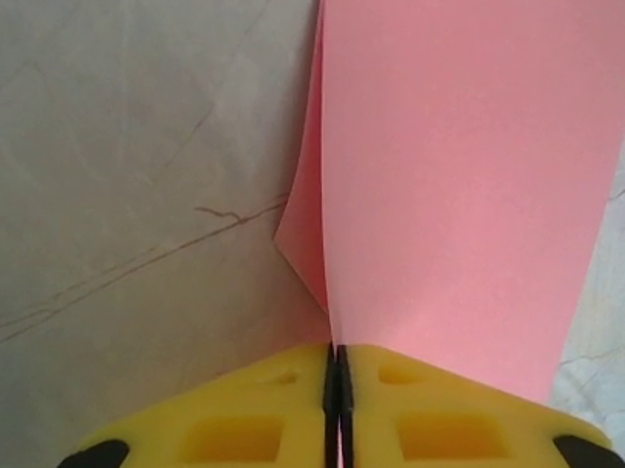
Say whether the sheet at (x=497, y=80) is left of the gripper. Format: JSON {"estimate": false}
